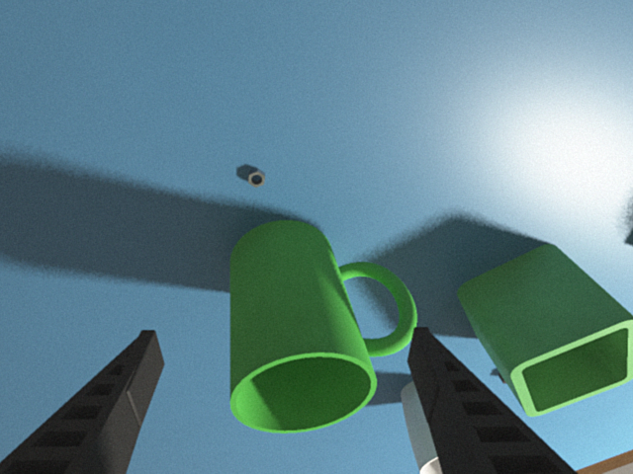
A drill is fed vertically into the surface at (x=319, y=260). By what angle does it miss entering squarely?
Approx. 90 degrees.

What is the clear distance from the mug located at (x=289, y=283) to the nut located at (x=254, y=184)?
Approx. 3.1 cm.

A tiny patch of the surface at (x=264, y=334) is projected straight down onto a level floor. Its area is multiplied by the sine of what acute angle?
Approx. 0 degrees.

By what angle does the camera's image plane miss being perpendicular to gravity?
Approx. 39 degrees.

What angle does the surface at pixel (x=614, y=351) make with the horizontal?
Approx. 90 degrees.

